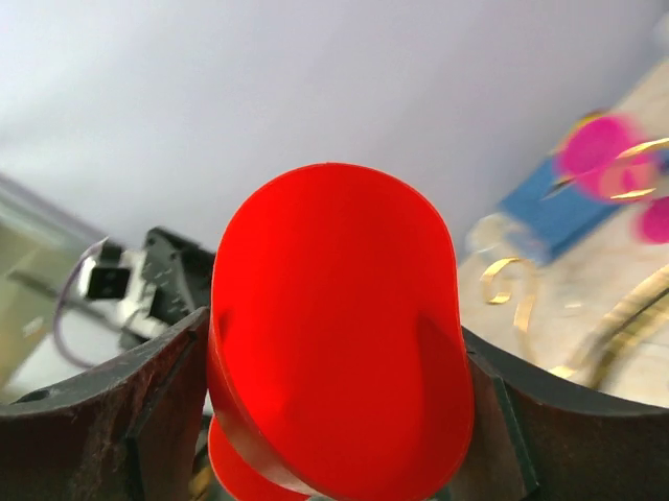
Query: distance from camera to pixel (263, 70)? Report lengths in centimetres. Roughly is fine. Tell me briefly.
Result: The camera is separated from pixel (263, 70) by 69 centimetres.
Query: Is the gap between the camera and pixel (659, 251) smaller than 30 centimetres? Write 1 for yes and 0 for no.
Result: 0
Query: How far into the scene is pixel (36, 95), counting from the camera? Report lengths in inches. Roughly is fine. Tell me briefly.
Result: In this image, the depth of pixel (36, 95) is roughly 27 inches.
